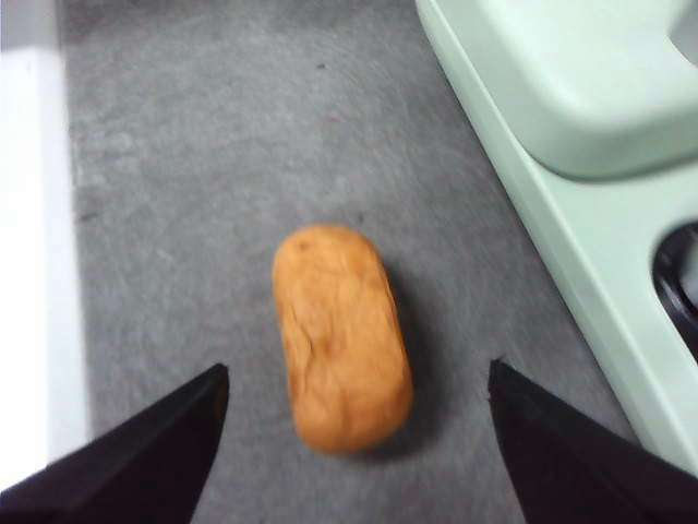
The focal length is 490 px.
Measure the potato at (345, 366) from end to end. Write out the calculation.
Actual size ≈ 8.8 cm
Edges: (316, 225), (363, 449)
Size in the image = sqrt((363 - 316)^2 + (449 - 225)^2) = 229 px
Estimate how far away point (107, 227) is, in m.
0.255
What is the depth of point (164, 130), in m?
0.282
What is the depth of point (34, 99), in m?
0.297
